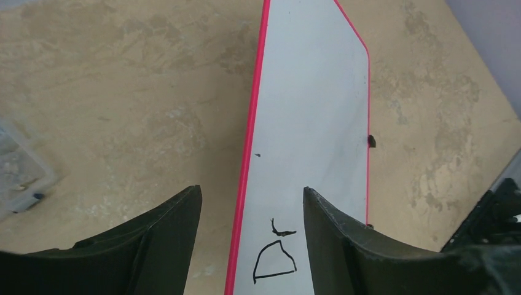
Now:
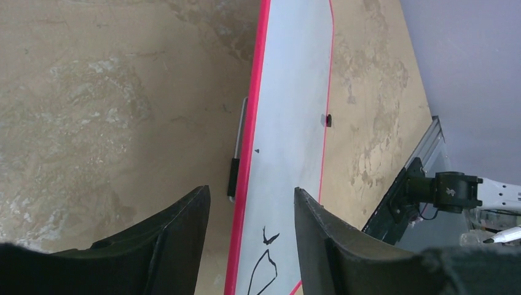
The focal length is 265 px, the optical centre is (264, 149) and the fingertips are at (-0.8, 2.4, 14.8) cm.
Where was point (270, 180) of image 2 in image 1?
[276, 182]
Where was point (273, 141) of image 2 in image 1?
[279, 148]
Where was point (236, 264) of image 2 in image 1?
[236, 249]
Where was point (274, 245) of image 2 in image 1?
[289, 240]
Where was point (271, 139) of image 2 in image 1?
[277, 146]
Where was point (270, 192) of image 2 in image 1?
[278, 193]
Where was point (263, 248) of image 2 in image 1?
[272, 237]
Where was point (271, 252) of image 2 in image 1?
[285, 245]
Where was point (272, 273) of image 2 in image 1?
[289, 265]
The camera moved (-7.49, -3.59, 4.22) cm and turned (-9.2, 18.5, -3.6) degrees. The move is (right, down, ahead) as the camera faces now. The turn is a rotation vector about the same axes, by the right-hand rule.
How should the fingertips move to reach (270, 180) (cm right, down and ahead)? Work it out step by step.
Same point in image 1: (276, 182)
Lens distortion: small
With the camera's turn undone = (276, 182) rotated by (9.2, -18.5, 3.6) degrees = (188, 137)
Parallax in x = 188 - 270 = -82 px
Pixels from centre = 188 - 264 = -76 px
Depth = (focal length · move right - pixels from centre · move ahead) / parallax = (265 · (-7.49) - (-76) · 4.22) / (-82) = (-1984.85 - (-320.72)) / (-82) = -1664.13 / (-82) = 20.3 cm
Right of the camera = (x - centre x) · depth / focal length = (270 - 264) · 20.3 / 265 = 0.5 cm
Down from the camera = (y - centre y) · depth / focal length = (180 - 149) · 20.3 / 265 = 2.4 cm
Offset = (right, down, depth) - fingertips = (0.5, 2.4, 20.3) - (-0.8, 2.4, 14.8) = (1.3, 0.0, 5.5) cm
If I closed now, would that point be between the fingertips? no
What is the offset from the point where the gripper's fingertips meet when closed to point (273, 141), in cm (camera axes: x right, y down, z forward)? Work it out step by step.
Same point in image 1: (279, 148)
Lens distortion: small
With the camera's turn undone = (279, 148) rotated by (9.2, -18.5, 3.6) degrees = (193, 102)
Parallax in x = 193 - 273 = -80 px
Pixels from centre = 193 - 264 = -71 px
Depth = (focal length · move right - pixels from centre · move ahead) / parallax = (265 · (-7.49) - (-71) · 4.22) / (-80) = (-1984.85 - (-299.62)) / (-80) = -1685.23 / (-80) = 21.1 cm
Right of the camera = (x - centre x) · depth / focal length = (273 - 264) · 21.1 / 265 = 0.7 cm
Down from the camera = (y - centre y) · depth / focal length = (141 - 149) · 21.1 / 265 = -0.6 cm
Offset = (right, down, depth) - fingertips = (0.7, -0.6, 21.1) - (-0.8, 2.4, 14.8) = (1.5, -3.0, 6.3) cm
If I closed now, would that point be between the fingertips? no
